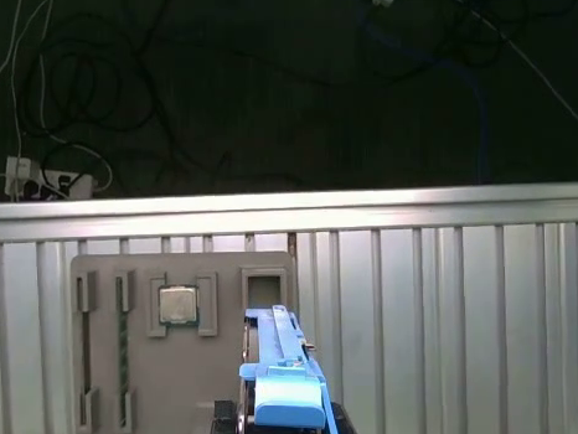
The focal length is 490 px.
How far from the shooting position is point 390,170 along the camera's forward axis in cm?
133.9

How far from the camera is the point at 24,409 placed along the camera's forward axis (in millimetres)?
444

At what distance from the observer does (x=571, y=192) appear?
0.49m

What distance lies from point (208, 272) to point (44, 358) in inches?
7.17

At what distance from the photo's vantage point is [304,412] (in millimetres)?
126

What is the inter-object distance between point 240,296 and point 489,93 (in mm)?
1154

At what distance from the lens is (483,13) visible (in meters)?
1.36

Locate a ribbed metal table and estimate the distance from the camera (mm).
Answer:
(478,326), 481 mm

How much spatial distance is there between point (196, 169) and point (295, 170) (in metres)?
0.26

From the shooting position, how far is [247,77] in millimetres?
1309

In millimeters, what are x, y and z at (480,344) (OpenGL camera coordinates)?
(184, -123, -481)

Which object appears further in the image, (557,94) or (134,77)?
(557,94)

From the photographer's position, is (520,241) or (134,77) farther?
(134,77)

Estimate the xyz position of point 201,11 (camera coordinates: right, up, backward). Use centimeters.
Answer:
(-23.2, 54.3, -129.9)

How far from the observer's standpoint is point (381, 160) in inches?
52.65

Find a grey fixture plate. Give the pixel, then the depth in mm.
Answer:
(106, 363), 441 mm

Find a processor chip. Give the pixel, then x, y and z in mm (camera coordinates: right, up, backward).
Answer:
(179,301), at (-100, -77, -438)

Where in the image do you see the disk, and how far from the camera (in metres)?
(284,407), 0.126 metres

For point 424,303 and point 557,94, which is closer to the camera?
point 424,303

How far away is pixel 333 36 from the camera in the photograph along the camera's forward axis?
1328 mm

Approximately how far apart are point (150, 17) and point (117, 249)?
3.371 feet
